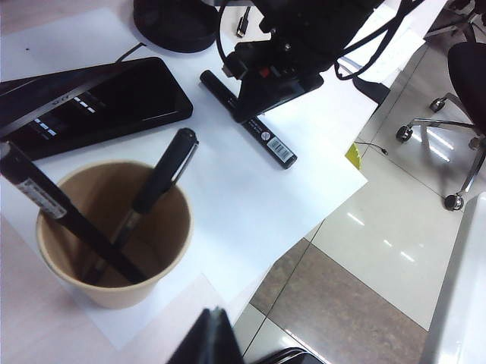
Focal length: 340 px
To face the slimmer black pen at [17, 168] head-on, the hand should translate 9.0 centimetres left and 1.3 centimetres up.
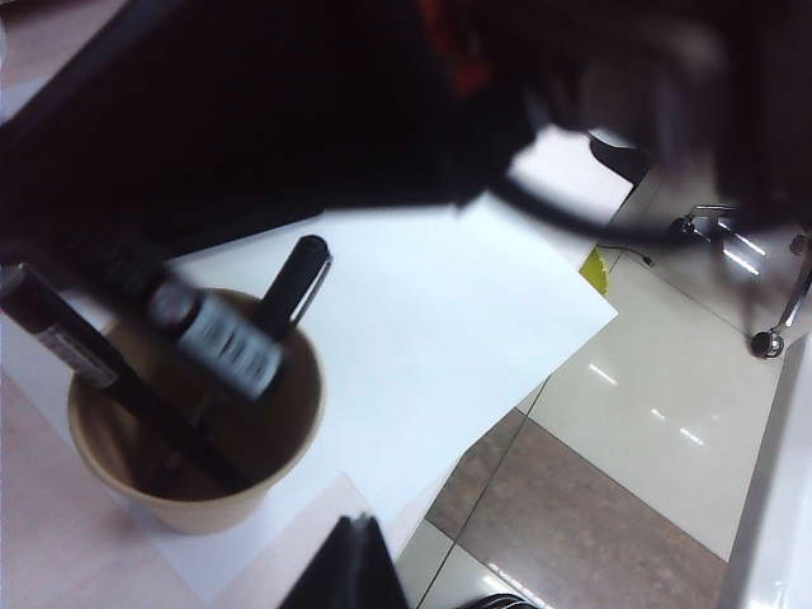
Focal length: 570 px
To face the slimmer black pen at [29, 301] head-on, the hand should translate 9.1 centimetres left and 0.8 centimetres up.
